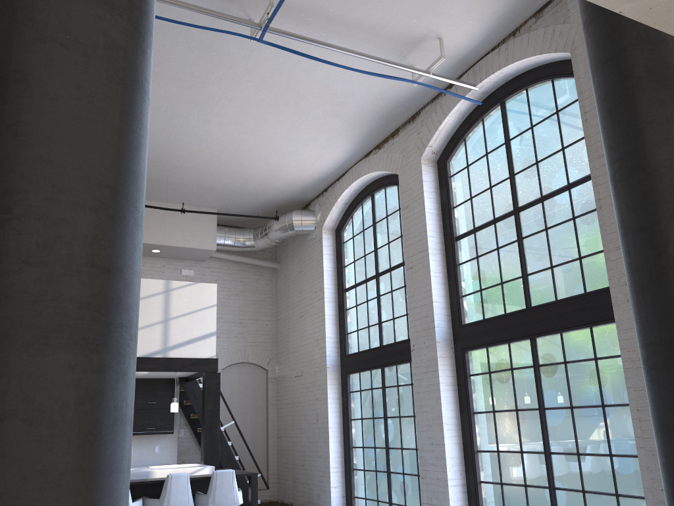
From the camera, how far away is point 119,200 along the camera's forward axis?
1.71 metres

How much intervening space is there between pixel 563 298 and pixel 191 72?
480cm

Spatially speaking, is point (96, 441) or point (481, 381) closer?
point (96, 441)

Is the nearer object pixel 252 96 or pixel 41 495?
pixel 41 495

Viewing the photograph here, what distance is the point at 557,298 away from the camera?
583 centimetres

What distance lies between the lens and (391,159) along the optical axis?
27.3 feet

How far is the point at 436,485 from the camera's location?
6.78 metres

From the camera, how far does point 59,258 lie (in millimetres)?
1537

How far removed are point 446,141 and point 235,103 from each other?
2.76 metres

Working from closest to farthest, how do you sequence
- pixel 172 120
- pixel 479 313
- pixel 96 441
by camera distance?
pixel 96 441, pixel 479 313, pixel 172 120

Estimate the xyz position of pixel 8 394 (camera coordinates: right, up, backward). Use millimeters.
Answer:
(-794, -320, -1412)

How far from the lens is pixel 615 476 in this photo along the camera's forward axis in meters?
5.08

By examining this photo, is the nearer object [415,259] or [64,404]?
[64,404]

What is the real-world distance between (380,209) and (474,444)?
12.9 ft

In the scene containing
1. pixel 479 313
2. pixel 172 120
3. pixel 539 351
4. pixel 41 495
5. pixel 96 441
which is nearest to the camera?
pixel 41 495

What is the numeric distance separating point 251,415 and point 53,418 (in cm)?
1017

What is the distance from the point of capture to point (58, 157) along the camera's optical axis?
160cm

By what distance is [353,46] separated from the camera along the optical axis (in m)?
6.45

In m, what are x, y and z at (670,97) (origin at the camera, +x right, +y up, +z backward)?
(1.82, 0.90, -3.19)

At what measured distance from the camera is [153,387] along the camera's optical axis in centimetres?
979

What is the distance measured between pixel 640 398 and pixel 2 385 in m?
4.58

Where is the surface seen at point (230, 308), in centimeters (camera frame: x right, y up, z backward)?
(-210, -91, -1153)

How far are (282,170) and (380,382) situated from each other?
146 inches
